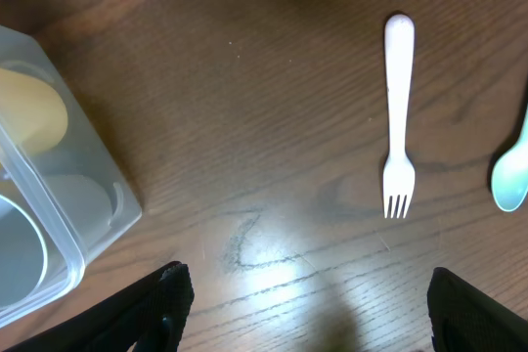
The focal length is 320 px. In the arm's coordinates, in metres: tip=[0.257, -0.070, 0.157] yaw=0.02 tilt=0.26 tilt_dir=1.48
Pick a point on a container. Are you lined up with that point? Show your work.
Container: pixel (67, 208)
Spot straight below the gripper: (300, 182)
Offset right in the picture: about -0.134 m
Offset up in the picture: about 0.002 m
Picture right, in the arm's axes = (cos(yaw), sin(yaw)) = (cos(0.02), sin(0.02)) = (1.000, 0.020)
Picture up, in the arm's axes = (-sin(yaw), cos(yaw)) = (-0.020, 1.000)
Move = offset right * picture right + offset up * picture up = -0.134 * (1.000, 0.020) + 0.002 * (-0.020, 1.000) = (-0.134, -0.001) m
Goal = tip + move = (0.257, -0.070) + (-0.134, -0.001) = (0.123, -0.071) m
Distance to move = sqrt((-0.134)^2 + (-0.001)^2) = 0.134 m
Lined up (within 0.02 m)? 0.134 >= 0.02, so no
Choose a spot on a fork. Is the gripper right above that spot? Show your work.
Fork: pixel (398, 180)
Spot straight below the gripper: (300, 182)
Offset right in the picture: about 0.079 m
Offset up in the picture: about 0.003 m
Picture right, in the arm's axes = (cos(yaw), sin(yaw)) = (cos(0.02), sin(0.02)) = (1.000, 0.020)
Picture up, in the arm's axes = (-sin(yaw), cos(yaw)) = (-0.020, 1.000)
Move = offset right * picture right + offset up * picture up = 0.079 * (1.000, 0.020) + 0.003 * (-0.020, 1.000) = (0.079, 0.005) m
Goal = tip + move = (0.257, -0.070) + (0.079, 0.005) = (0.336, -0.065) m
Distance to move = sqrt(0.079^2 + 0.005^2) = 0.079 m
Lined up (within 0.02 m)? 0.079 >= 0.02, so no
